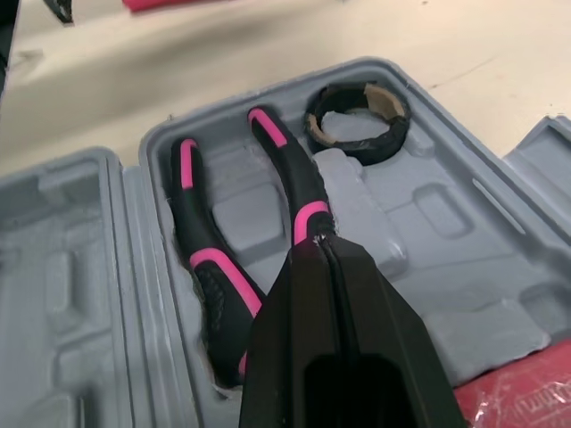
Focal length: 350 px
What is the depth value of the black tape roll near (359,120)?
Estimated at 5.8in.
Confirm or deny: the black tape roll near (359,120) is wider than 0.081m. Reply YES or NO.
NO.
